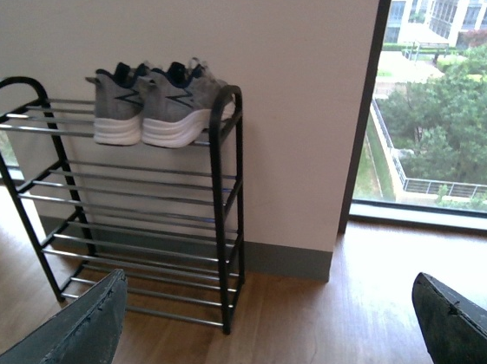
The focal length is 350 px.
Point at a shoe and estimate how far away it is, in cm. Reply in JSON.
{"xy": [180, 94], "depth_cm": 54.5}
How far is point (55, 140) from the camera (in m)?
0.860
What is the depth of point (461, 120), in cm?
105.8
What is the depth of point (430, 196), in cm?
121.4
